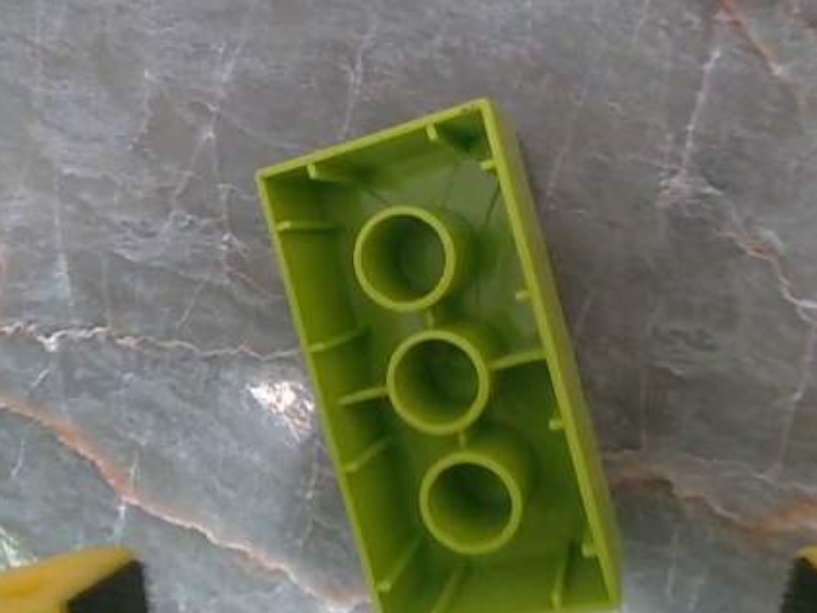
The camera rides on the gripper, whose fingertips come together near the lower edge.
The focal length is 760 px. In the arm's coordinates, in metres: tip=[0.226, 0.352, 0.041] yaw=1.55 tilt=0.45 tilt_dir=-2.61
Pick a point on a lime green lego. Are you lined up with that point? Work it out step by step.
Lime green lego: at (443, 372)
Going straight down, the gripper lands at: (476, 563)
Error right in the image ≈ -0.007 m
Error up in the image ≈ 0.024 m
Image right, in the arm's axes = (cos(yaw), sin(yaw)) = (cos(1.55), sin(1.55)) = (0.021, 1.000)
Image up, in the arm's axes = (-sin(yaw), cos(yaw)) = (-1.000, 0.021)
Move = error right * image right + error up * image up = -0.007 * (0.021, 1.000) + 0.024 * (-1.000, 0.021) = (-0.024, -0.006) m
Goal = tip + move = (0.226, 0.352) + (-0.024, -0.006) = (0.202, 0.346) m
Distance to move = sqrt((-0.024)^2 + (-0.006)^2) = 0.025 m
Lined up (within 0.02 m)? 0.025 >= 0.02, so no
